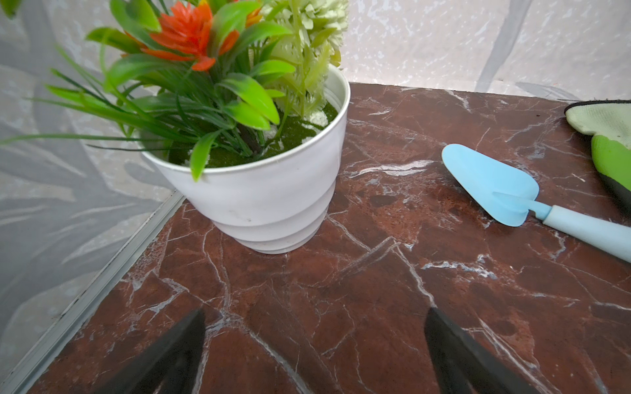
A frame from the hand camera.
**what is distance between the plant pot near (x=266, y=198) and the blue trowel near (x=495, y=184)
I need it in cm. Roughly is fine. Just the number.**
22

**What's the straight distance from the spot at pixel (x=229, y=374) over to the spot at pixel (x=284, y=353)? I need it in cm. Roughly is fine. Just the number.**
4

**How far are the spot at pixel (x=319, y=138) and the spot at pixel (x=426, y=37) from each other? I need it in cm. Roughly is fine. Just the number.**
35

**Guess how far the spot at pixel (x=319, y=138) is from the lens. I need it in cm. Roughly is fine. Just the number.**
11

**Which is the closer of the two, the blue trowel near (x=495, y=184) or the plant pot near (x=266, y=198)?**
plant pot

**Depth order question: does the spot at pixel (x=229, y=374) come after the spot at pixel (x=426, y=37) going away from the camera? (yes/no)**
No.

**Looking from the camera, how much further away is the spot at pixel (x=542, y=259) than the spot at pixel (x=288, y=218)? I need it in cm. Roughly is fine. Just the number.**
4

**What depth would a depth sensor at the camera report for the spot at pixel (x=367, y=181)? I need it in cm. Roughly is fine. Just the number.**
24

